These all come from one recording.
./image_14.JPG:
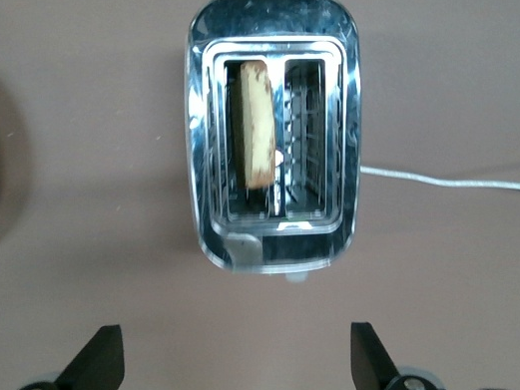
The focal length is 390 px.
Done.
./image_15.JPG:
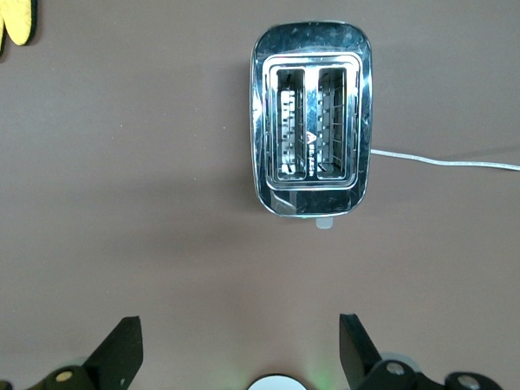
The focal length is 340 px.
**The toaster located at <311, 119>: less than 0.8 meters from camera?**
yes

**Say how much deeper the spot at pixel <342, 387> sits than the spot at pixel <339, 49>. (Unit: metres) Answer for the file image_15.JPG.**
0.300 meters

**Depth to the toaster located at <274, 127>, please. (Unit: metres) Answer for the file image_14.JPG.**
0.296 meters

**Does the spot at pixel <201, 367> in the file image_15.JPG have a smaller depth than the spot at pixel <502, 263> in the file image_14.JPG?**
no

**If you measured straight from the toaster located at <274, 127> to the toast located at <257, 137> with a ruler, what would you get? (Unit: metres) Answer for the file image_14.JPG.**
0.015 meters

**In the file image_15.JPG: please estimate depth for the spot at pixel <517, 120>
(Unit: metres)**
0.581 meters

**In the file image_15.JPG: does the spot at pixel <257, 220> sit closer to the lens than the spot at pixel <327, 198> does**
no

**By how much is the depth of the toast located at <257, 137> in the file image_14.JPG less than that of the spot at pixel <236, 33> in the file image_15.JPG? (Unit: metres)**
0.280 meters

